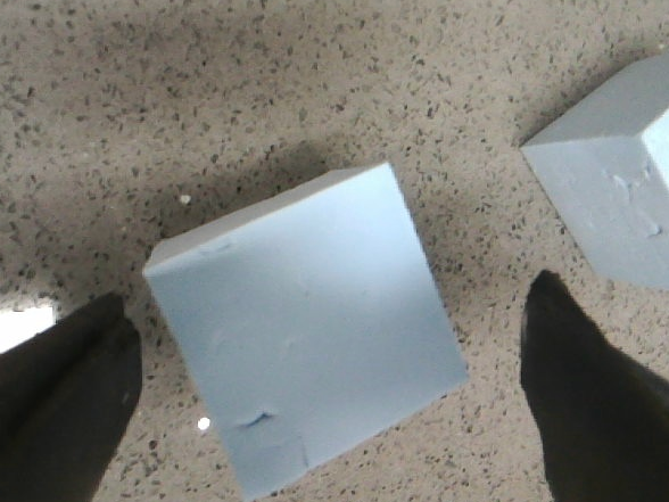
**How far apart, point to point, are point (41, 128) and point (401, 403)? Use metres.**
around 0.129 meters

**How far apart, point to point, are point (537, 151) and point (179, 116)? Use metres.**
around 0.122 meters

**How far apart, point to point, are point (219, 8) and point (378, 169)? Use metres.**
around 0.085 meters

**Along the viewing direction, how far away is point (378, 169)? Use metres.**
around 0.131 meters

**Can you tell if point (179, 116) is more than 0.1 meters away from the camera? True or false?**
true

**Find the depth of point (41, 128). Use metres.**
around 0.165 meters

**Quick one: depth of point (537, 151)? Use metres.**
around 0.195 meters

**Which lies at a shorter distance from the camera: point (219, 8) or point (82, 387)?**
point (82, 387)

